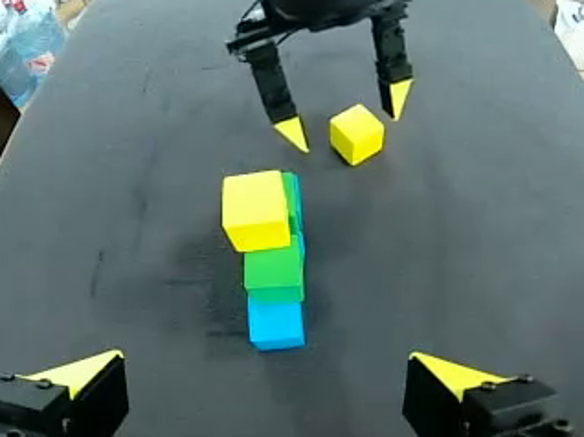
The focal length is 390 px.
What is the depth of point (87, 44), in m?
0.472
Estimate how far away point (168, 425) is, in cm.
22.4
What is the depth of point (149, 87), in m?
0.389
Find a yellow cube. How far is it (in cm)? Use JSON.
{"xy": [359, 134], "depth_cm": 28.0}
